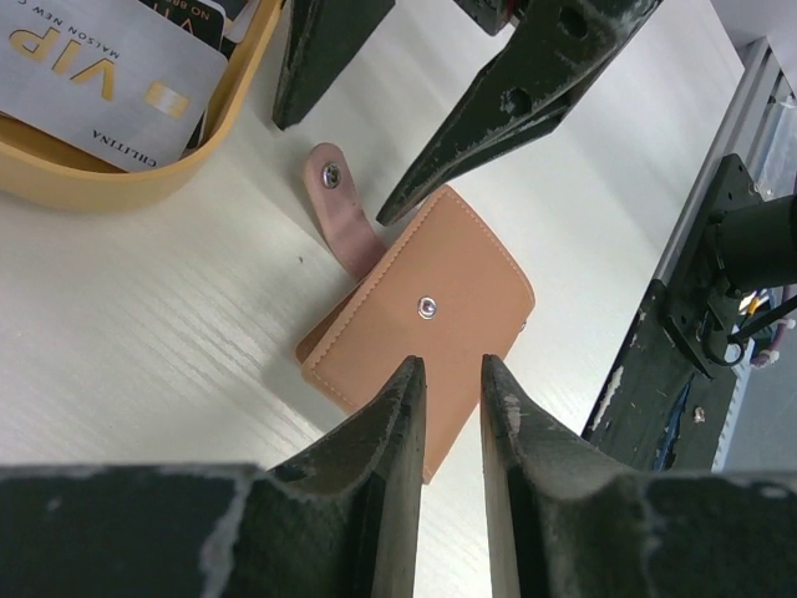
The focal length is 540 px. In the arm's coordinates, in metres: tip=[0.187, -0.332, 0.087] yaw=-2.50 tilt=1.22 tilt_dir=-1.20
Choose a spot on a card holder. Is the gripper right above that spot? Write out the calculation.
Card holder: at (441, 304)
Spot straight below the gripper: (361, 383)
Offset right in the picture ≈ 0.035 m
Offset up in the picture ≈ 0.034 m
Picture right, in the arm's axes = (cos(yaw), sin(yaw)) = (cos(-2.50), sin(-2.50)) = (-0.801, -0.598)
Picture up, in the arm's axes = (-sin(yaw), cos(yaw)) = (0.598, -0.801)
Move = offset right × picture right + offset up × picture up = 0.035 × (-0.801, -0.598) + 0.034 × (0.598, -0.801) = (-0.008, -0.048) m
New position = tip + move = (0.187, -0.332) + (-0.008, -0.048) = (0.179, -0.380) m
Length of the move = √((-0.008)² + (-0.048)²) = 0.049 m
Lined up (within 0.02 m)? 0.049 ≥ 0.02, so no
